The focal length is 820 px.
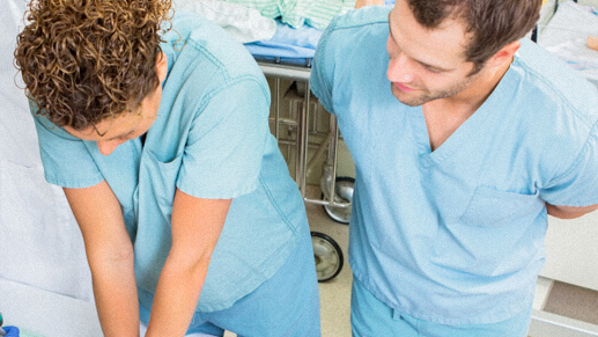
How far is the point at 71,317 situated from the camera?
6.01 feet

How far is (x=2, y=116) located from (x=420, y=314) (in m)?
1.02

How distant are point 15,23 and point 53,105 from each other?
0.68 metres

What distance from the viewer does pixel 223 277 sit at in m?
1.50

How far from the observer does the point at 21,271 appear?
1.93 m

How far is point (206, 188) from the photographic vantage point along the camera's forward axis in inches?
48.9

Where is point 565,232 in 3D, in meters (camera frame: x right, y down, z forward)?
(0.79, 0.19, 2.52)

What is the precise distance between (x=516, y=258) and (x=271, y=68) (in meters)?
1.17

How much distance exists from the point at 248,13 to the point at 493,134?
1.34 metres

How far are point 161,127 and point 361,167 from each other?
0.39 m

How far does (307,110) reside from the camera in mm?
2674

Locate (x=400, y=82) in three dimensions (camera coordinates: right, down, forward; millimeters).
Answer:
(152, -130, 1262)

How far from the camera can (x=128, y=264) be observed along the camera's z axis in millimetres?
1440

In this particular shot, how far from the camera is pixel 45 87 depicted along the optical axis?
101 centimetres

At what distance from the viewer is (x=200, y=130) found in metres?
1.24

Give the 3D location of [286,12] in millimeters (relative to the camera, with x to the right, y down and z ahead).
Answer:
(-43, -496, 2609)

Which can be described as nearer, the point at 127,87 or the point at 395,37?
the point at 127,87

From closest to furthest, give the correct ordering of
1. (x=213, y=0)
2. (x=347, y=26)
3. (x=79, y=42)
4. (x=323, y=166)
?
(x=79, y=42)
(x=347, y=26)
(x=213, y=0)
(x=323, y=166)

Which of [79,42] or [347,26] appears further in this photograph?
[347,26]

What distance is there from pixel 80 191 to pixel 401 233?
0.58 metres

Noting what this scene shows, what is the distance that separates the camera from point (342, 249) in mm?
3055

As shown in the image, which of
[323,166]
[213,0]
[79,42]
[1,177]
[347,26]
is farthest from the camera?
[323,166]

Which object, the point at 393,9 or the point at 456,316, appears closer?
the point at 393,9
